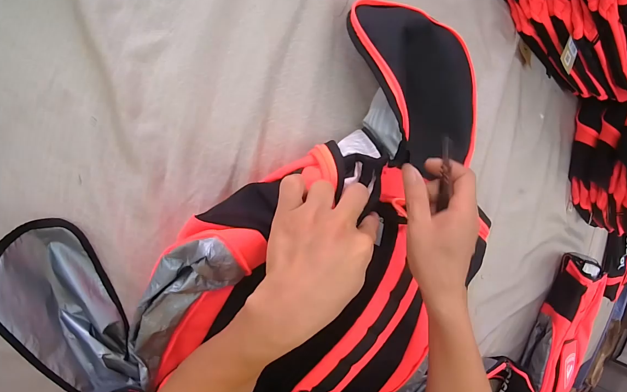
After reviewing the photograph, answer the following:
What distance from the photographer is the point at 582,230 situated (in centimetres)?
82.1

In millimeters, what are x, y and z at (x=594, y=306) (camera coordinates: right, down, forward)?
(978, 404, 821)

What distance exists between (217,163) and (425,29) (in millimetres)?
311

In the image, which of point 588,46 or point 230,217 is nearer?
point 230,217

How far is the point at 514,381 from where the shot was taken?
69.5 cm

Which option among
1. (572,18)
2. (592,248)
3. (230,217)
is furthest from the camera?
(592,248)

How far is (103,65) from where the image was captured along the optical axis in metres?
0.289

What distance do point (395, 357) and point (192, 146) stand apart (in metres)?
0.388

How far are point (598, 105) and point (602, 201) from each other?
0.267m

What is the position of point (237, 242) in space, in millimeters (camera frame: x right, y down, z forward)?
(-68, 41, 293)

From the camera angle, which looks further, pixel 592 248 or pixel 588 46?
pixel 592 248

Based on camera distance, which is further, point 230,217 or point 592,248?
point 592,248

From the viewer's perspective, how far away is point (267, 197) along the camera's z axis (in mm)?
320

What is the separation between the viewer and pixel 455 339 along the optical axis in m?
0.291

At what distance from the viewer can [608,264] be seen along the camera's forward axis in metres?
0.997

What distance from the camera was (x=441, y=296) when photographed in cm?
29.0

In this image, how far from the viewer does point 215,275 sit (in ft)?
0.976

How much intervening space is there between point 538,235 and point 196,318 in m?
0.765

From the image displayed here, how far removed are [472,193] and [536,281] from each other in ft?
2.145

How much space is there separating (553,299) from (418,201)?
774mm

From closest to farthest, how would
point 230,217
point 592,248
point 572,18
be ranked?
point 230,217 < point 572,18 < point 592,248

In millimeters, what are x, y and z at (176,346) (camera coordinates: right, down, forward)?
(-173, 187, 364)

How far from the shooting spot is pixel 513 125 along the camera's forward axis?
0.570 m
